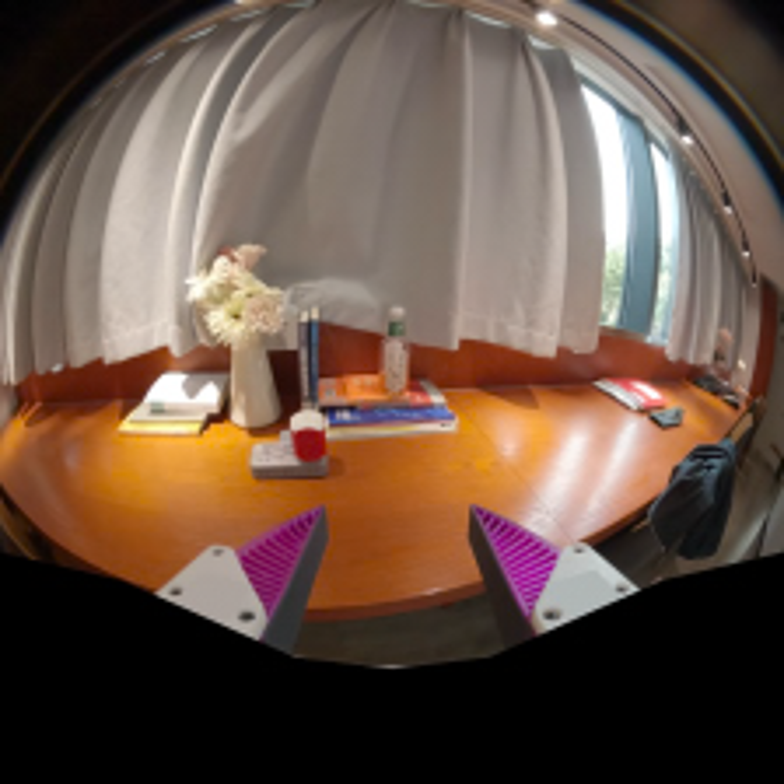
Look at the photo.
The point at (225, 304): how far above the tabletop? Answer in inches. 11.2 inches
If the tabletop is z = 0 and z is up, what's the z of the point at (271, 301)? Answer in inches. 11.1 inches
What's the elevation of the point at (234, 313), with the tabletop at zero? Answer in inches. 10.4 inches
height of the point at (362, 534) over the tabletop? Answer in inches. 0.0 inches
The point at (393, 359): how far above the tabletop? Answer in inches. 5.7 inches
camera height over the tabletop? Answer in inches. 14.1 inches
